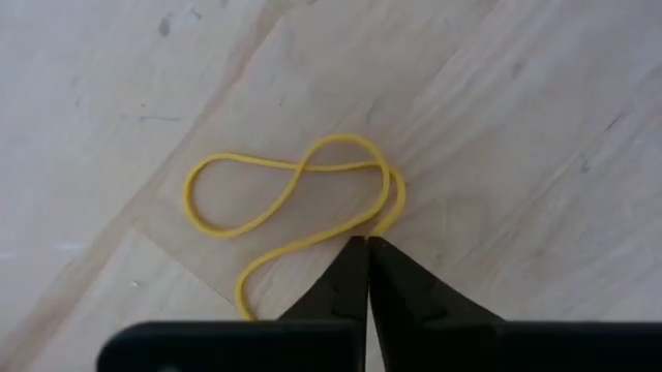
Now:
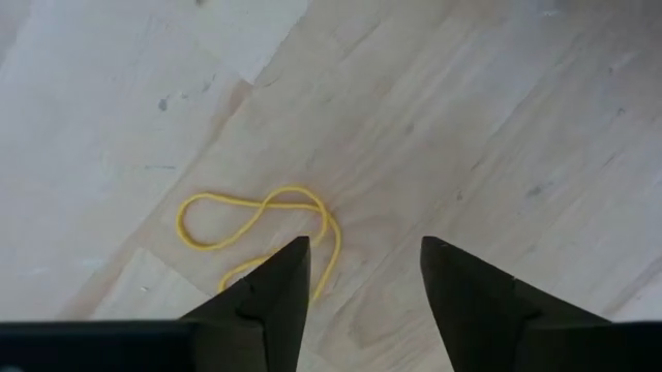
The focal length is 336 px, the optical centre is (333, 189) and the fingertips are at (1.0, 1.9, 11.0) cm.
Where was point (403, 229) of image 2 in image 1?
[499, 215]
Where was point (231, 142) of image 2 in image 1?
[259, 82]
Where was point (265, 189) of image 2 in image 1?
[305, 147]
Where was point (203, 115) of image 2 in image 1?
[221, 42]
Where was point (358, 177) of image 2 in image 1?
[439, 135]
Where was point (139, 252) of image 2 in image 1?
[130, 236]
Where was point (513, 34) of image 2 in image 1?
out of view
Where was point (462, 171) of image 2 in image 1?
[590, 132]
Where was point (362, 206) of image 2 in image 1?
[443, 178]
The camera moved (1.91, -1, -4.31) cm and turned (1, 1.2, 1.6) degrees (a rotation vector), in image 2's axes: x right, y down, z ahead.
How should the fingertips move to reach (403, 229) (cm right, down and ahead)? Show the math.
In image 1: (499, 215)
Lens distortion: small
Corrected for the turn = (499, 215) rotated by (-1, -1.2, -1.6) degrees = (491, 216)
Shift in x = 491 − 403 = 88 px
Pixels from centre = 491 − 333 = 158 px
Depth = (focal length × move right − pixels from centre × move ahead) ÷ shift = (336 × 1.91 − 158 × (-4.31)) ÷ 88 = (641.76 − (-680.98)) ÷ 88 = 1322.74 ÷ 88 = 15.0 cm
Right of the camera = (x − centre x) × depth ÷ focal length = (403 − 333) × 15.0 ÷ 336 = 3.1 cm
Down from the camera = (y − centre y) × depth ÷ focal length = (229 − 189) × 15.0 ÷ 336 = 1.8 cm
From the fingertips = (right, down, depth) − fingertips = (3.1, 1.8, 15.0) − (1.0, 1.9, 11.0) = (2.1, -0.1, 4.0) cm
Between the fingers? no
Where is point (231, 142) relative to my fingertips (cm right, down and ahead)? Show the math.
In image 1: (259, 82)
Lens distortion: small
Corrected for the turn = (259, 82) rotated by (-1, -1.2, -1.6) degrees = (249, 90)
Shift in y = 90 − 142 = -52 px
Pixels from centre = 90 − 189 = -99 px
Depth = (focal length × move down − pixels from centre × move ahead) ÷ shift = (336 × (-1) − (-99) × (-4.31)) ÷ (-52) = (-336 − 426.69) ÷ (-52) = -762.69 ÷ (-52) = 14.7 cm
Right of the camera = (x − centre x) × depth ÷ focal length = (231 − 333) × 14.7 ÷ 336 = -4.5 cm
Down from the camera = (y − centre y) × depth ÷ focal length = (142 − 189) × 14.7 ÷ 336 = -2.1 cm
From the fingertips = (right, down, depth) − fingertips = (-4.5, -2.1, 14.7) − (1.0, 1.9, 11.0) = (-5.5, -4.0, 3.7) cm
Between the fingers? no
